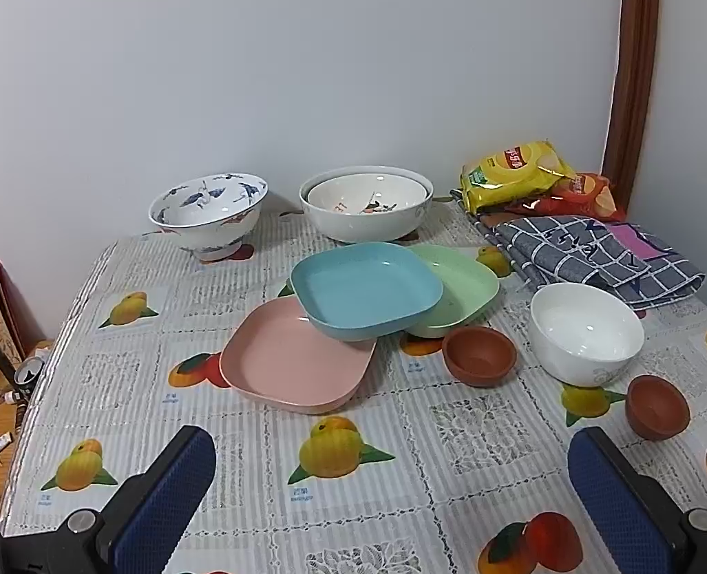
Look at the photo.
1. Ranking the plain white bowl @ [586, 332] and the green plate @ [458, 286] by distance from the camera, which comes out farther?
the green plate
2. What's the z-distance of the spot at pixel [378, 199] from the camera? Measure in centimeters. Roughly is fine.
approx. 69 centimeters
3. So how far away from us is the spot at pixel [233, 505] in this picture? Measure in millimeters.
approx. 293 millimeters
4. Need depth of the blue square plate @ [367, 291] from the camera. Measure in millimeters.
approx. 454 millimeters
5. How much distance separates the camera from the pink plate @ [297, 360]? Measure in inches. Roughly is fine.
approx. 17 inches
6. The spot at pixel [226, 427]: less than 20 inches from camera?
yes
